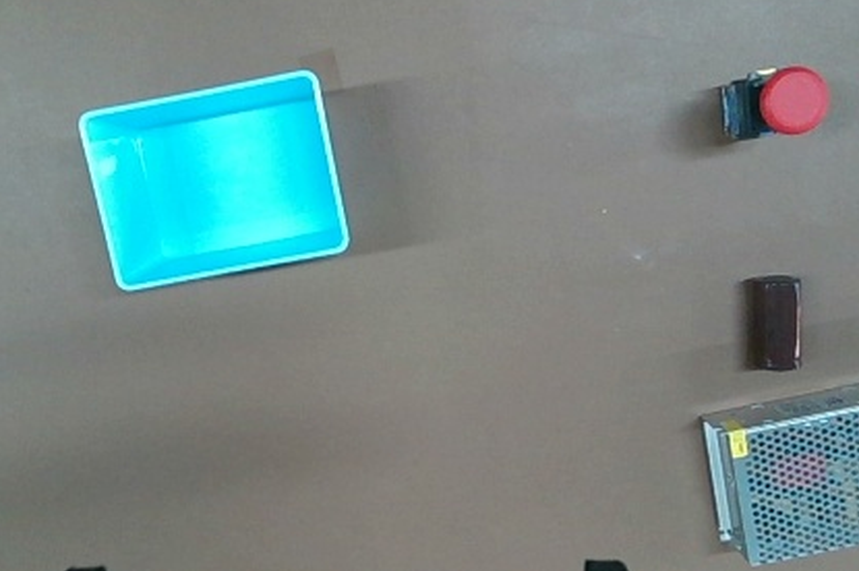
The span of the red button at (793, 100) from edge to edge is 3.9 cm.
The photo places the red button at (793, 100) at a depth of 46.2 cm.
